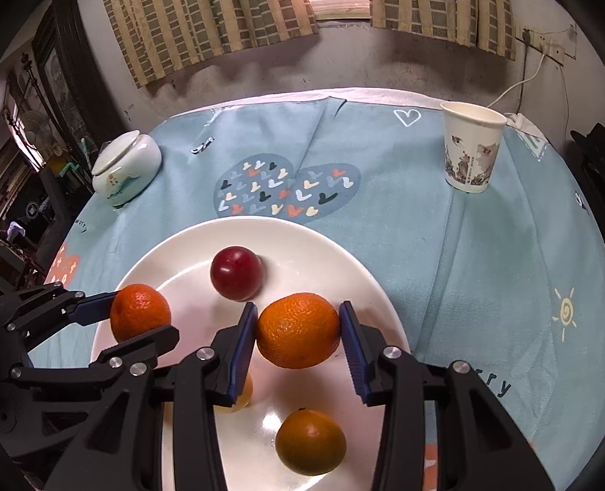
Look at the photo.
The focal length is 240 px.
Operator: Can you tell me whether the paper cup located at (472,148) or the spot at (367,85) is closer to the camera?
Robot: The paper cup located at (472,148)
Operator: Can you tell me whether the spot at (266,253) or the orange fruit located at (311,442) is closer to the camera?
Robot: The orange fruit located at (311,442)
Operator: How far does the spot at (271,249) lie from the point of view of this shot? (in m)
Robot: 0.181 m
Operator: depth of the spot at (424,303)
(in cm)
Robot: 15.3 cm
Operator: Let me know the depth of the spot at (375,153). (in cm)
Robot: 25.0 cm
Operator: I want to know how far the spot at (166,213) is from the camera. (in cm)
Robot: 26.3 cm
